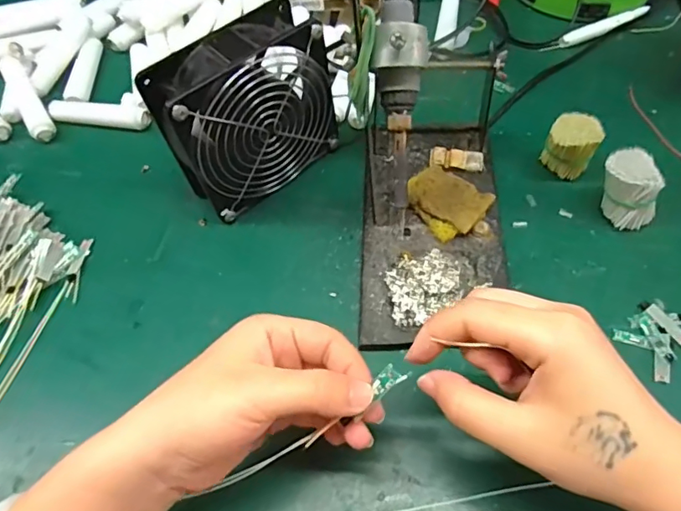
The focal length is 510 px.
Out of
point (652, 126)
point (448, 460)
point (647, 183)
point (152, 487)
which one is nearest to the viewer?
point (152, 487)

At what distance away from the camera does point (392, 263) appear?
1.180 ft

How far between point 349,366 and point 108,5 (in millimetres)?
509

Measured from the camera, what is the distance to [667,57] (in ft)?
1.52

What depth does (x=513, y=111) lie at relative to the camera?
0.44 meters

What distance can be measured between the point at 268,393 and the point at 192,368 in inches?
1.78

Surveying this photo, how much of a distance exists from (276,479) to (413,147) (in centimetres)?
26.6

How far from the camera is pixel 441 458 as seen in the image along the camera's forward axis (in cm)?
29.4

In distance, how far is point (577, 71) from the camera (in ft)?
1.50

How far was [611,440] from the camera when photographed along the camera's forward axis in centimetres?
19.8

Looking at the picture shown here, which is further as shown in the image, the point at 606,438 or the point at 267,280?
the point at 267,280

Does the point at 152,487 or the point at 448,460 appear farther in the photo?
the point at 448,460

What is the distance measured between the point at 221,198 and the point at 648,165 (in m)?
0.30

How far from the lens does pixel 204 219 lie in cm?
41.1

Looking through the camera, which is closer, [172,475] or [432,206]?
[172,475]

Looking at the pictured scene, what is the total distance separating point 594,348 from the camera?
8.11 inches

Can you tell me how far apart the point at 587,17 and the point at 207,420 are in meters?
0.51

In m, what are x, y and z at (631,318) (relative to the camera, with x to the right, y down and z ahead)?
(0.194, 0.042, 0.327)

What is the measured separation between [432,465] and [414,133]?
10.14 inches

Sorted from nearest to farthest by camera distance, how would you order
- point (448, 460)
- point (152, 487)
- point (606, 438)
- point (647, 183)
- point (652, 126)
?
1. point (606, 438)
2. point (152, 487)
3. point (448, 460)
4. point (647, 183)
5. point (652, 126)

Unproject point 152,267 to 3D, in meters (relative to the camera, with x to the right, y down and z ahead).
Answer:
(-0.139, 0.009, 0.394)

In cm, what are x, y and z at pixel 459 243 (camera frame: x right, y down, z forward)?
(8.5, -0.9, 36.2)

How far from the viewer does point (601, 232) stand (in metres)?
0.36
